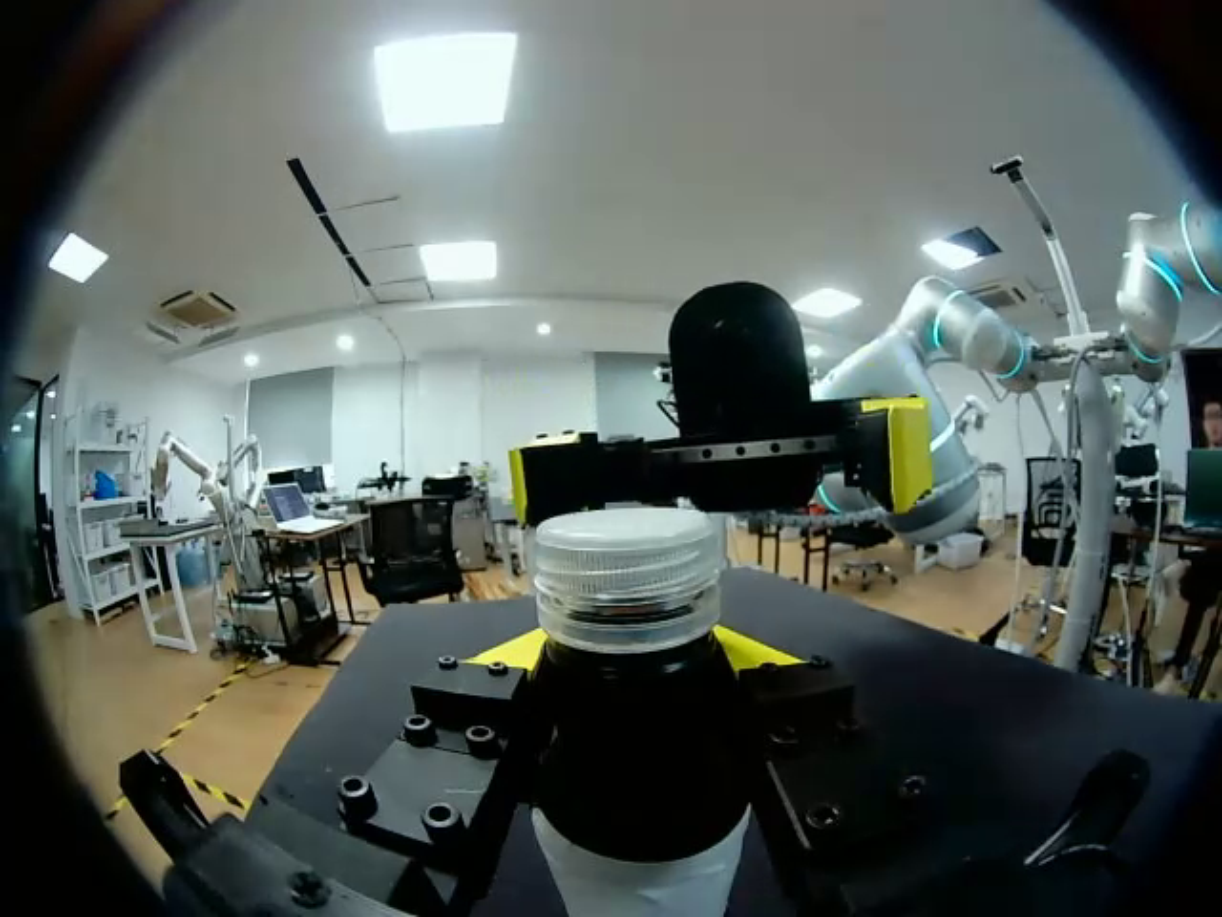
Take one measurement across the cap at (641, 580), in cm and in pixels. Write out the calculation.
True size ≈ 4.1 cm
Endpoints: (535, 580), (716, 580)
Apparent size = 716 − 535 = 181 px
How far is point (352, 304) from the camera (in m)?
2.563
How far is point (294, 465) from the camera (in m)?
3.357
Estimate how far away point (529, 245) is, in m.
2.206
